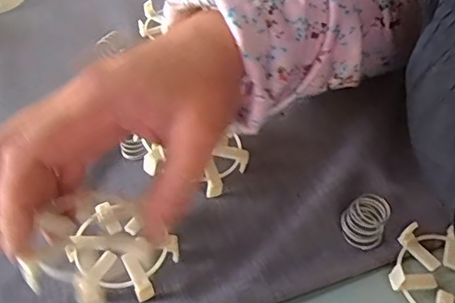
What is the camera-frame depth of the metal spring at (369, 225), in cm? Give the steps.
Edges: (366, 193), (366, 250)
Real span parallel to the image plane ≈ 3.3 cm
Apparent span = 250 - 193 = 57 px
Focal length ≈ 510 px
Distance from the camera = focal length × real span / apparent span = 510 × 3.3 / 57 = 29.5 cm
